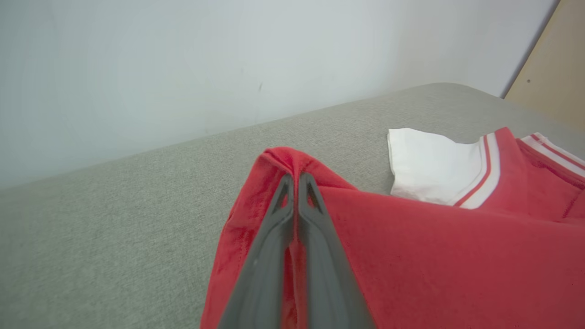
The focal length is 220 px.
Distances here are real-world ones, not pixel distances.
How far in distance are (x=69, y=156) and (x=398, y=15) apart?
69.8 cm

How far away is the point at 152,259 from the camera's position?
0.150m

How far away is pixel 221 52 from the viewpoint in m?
0.363

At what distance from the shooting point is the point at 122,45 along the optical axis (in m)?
0.298

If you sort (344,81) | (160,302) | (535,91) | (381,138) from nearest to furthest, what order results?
(160,302), (381,138), (344,81), (535,91)

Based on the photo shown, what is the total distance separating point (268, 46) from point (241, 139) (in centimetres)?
21.9

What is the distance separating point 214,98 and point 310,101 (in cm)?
21.2

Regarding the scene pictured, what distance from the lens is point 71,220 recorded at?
17.1cm

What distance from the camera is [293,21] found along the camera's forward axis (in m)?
0.388

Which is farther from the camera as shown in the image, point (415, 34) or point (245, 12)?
point (415, 34)

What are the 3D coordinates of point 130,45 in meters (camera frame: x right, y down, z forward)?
(-0.231, -0.185, 0.302)

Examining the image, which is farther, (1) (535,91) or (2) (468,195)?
(1) (535,91)

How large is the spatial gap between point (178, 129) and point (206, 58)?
13.4 centimetres

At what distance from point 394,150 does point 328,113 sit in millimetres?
137

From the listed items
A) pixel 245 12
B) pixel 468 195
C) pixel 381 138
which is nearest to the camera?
pixel 468 195

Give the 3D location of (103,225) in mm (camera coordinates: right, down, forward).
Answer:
(-150, 40, 169)

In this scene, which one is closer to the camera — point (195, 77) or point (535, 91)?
point (195, 77)

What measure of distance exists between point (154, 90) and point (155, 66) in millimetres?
38

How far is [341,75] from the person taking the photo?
0.502 meters

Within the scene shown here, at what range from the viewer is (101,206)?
184 millimetres

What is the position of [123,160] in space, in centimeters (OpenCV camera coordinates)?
(-19.1, -1.6, 24.4)

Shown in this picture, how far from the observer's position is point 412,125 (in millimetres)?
335

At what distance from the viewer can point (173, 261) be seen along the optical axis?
0.150 m
